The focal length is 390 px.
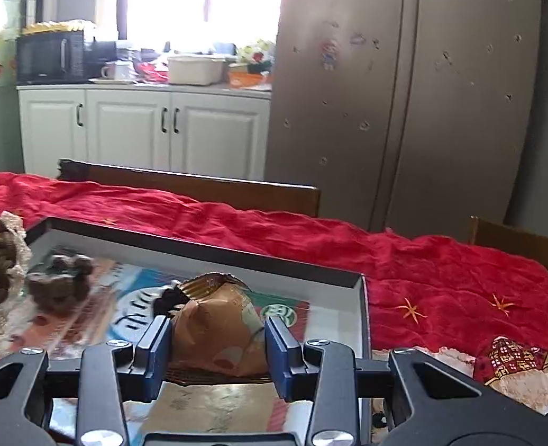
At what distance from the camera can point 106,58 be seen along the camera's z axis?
1.772m

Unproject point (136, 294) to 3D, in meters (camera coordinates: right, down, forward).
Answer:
(-0.117, 0.062, 0.319)

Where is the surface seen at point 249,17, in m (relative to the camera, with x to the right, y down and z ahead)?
(-0.099, -1.062, 1.850)

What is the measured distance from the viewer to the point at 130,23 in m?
1.932

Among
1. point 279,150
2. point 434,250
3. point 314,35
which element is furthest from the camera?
point 279,150

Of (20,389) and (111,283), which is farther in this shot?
(111,283)

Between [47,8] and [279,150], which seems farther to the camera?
[47,8]

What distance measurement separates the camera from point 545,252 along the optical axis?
57.1cm

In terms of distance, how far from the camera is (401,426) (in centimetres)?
5.9

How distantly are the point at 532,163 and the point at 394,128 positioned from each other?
1.823 ft

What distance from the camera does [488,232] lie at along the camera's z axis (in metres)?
0.554

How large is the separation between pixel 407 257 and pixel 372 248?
4.4cm

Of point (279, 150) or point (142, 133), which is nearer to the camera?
point (279, 150)

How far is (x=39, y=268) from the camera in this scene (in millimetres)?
328

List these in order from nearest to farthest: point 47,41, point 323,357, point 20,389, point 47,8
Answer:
point 20,389
point 323,357
point 47,41
point 47,8

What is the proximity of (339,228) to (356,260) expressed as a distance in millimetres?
65

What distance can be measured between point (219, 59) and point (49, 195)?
139.7cm

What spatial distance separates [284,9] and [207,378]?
3.976 feet

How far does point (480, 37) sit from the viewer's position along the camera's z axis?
105.5cm

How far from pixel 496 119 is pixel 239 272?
1.197 m

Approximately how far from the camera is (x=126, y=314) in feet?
0.968

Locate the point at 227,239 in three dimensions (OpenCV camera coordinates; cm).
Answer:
(-5.2, 1.8, 43.6)

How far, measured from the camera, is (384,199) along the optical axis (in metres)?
1.308
